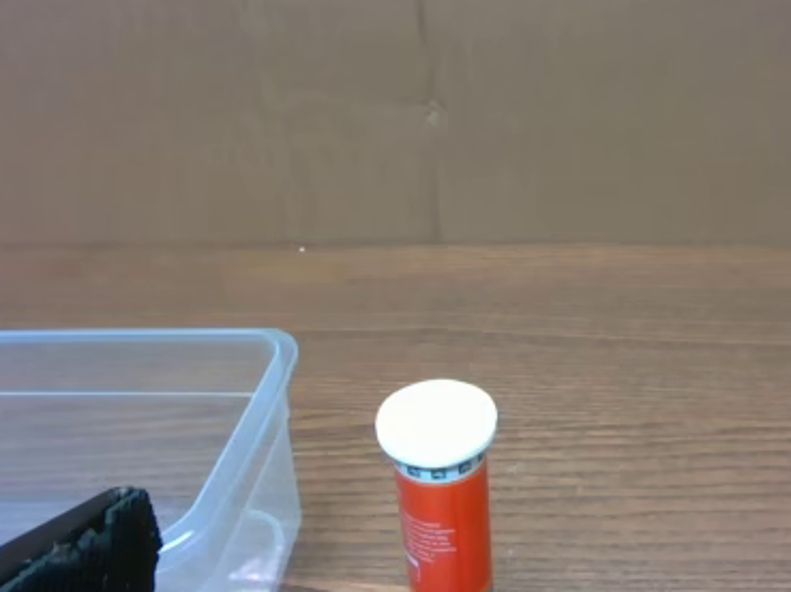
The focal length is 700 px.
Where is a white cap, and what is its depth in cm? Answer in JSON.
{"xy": [436, 417], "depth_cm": 19.9}
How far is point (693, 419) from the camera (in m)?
0.403
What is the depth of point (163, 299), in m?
0.571
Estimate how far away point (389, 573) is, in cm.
31.5
